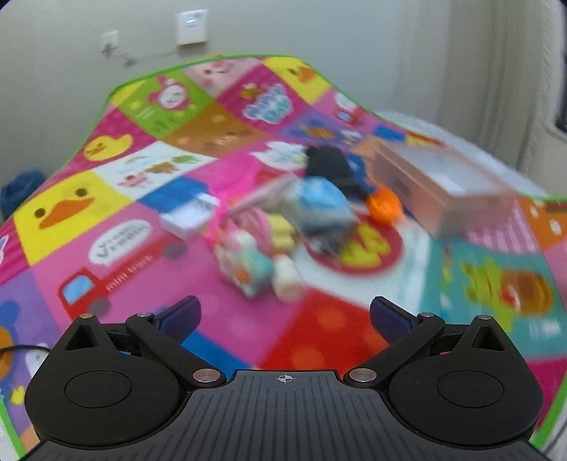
Q1. Next, the distance between the spot at 368,103 and the spot at 180,237.
(A) 221.5 cm
(B) 133.1 cm
A1. B

Q2. What's the camera's distance to the spot at 180,237?
(A) 19.7 cm
(B) 41.5 cm
(C) 28.6 cm
A2. C

Q3. The spot at 346,145 — depth?
(A) 30.2 cm
(B) 15.3 cm
(C) 117.6 cm
(D) 59.6 cm
A3. D

